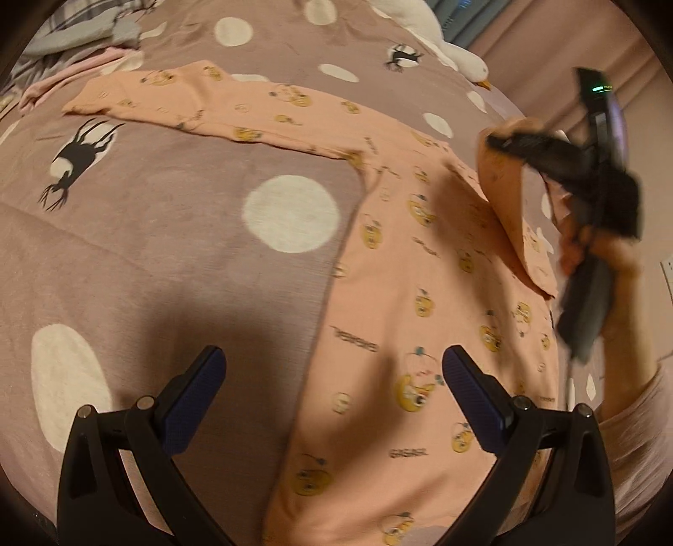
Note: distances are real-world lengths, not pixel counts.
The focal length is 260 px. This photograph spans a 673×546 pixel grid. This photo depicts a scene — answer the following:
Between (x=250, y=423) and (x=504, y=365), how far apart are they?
23.1 cm

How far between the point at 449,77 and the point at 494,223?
373 millimetres

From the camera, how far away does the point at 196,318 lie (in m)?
0.120

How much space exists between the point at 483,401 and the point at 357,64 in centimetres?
50.6

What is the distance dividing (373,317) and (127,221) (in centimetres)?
17.2

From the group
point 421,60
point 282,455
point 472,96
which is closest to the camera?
point 282,455

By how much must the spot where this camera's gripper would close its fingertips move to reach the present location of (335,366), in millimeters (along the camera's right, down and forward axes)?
(0, 17, 8)

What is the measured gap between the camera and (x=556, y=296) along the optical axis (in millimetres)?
338

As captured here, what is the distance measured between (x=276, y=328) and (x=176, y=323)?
0.181 feet

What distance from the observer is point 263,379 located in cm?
12.2

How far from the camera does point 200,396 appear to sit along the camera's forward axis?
0.081 meters

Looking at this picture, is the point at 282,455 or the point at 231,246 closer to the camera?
the point at 282,455

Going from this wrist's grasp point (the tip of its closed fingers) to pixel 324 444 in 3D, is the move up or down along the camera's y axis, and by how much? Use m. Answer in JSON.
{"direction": "down", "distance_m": 0.056}

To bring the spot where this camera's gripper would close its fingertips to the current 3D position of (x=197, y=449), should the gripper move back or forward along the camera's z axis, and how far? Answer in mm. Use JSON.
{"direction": "back", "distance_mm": 40}

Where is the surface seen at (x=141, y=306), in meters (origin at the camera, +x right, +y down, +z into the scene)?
(-0.103, 0.017, 0.108)

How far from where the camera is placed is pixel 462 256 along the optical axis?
239 millimetres

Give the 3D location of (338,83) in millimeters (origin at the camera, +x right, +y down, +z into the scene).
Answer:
(3, -282, 305)

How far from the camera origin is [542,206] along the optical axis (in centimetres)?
48.4

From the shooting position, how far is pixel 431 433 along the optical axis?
0.145m

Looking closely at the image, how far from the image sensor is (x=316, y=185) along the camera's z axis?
7.64 inches

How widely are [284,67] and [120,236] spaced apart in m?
0.315

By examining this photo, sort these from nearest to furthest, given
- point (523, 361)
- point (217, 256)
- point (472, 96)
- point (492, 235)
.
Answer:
point (217, 256), point (523, 361), point (492, 235), point (472, 96)

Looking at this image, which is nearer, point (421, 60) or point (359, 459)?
point (359, 459)

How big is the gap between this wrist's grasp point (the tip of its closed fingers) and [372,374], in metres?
0.037

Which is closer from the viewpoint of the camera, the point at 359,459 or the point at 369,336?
the point at 359,459

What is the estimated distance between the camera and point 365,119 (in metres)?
0.271

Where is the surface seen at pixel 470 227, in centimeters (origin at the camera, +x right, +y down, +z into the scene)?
(15.9, -5.7, 27.4)
